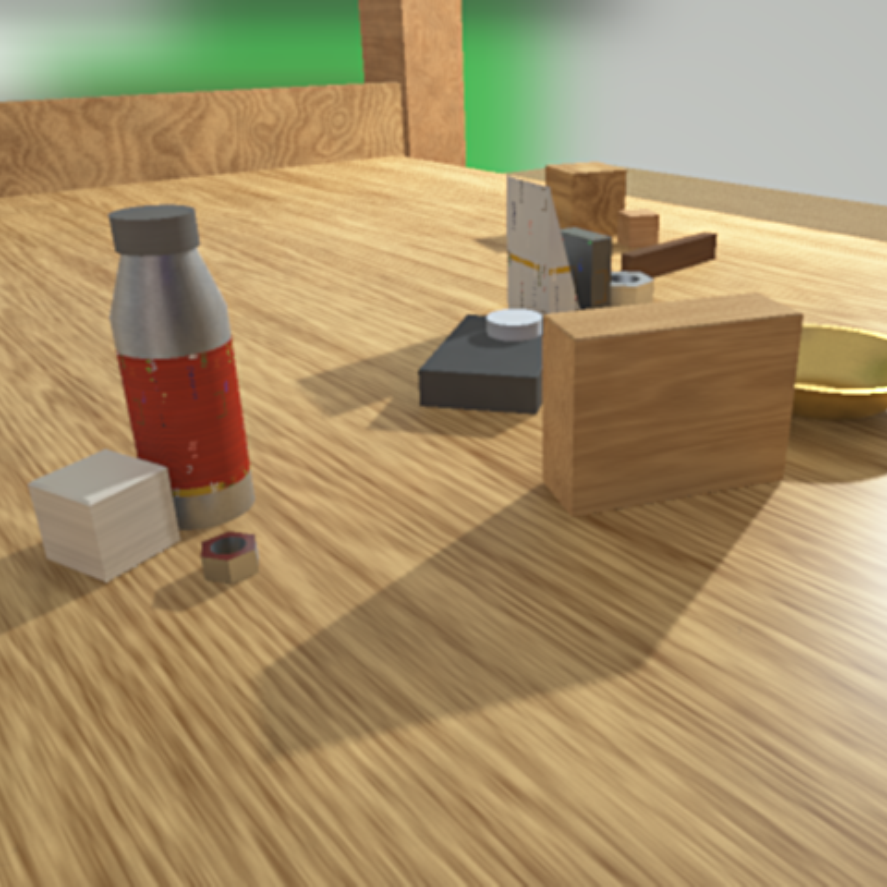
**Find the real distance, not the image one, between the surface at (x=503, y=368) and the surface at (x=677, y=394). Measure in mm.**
133

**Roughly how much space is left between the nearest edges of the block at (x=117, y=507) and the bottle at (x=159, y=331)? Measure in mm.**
5

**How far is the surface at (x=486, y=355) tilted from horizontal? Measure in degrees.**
0

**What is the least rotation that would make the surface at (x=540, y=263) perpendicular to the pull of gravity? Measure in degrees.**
90

